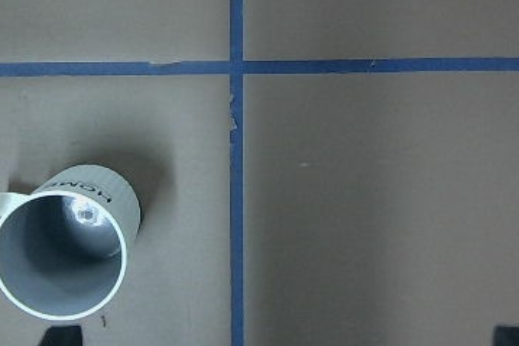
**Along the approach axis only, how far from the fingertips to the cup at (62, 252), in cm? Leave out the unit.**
33.3

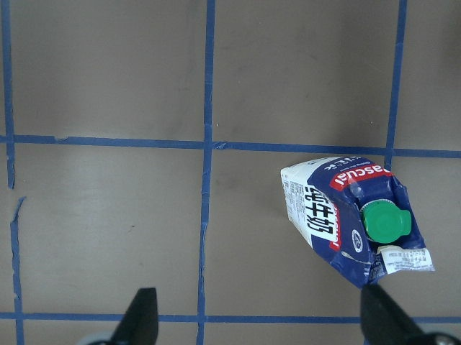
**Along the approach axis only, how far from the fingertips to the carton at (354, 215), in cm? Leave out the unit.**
10.2

